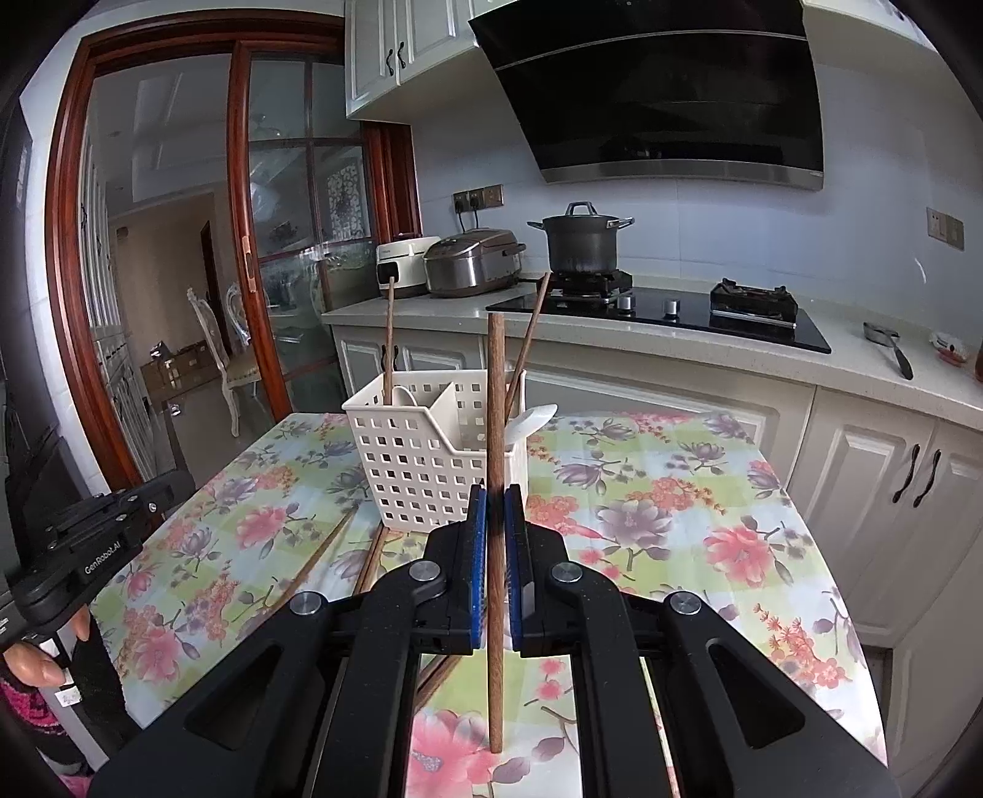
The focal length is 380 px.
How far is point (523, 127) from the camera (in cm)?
95.8
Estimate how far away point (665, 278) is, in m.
1.089
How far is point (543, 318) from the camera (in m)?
0.794
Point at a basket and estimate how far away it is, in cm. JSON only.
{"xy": [424, 455], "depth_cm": 31.6}
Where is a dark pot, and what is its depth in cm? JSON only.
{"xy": [582, 242], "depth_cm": 87.6}
